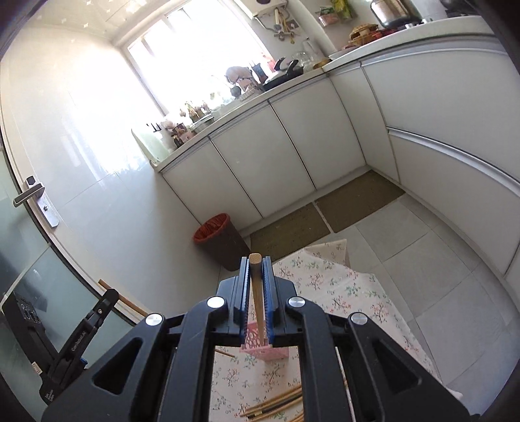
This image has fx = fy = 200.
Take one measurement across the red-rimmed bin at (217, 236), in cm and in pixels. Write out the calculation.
Actual size ≈ 22.5 cm
Edges: (211, 257), (235, 228)
Size in pixels = √((235 - 211)² + (257 - 228)²) = 38 px
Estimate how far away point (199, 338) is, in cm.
5.8
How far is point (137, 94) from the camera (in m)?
1.238
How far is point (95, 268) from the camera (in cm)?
42.0
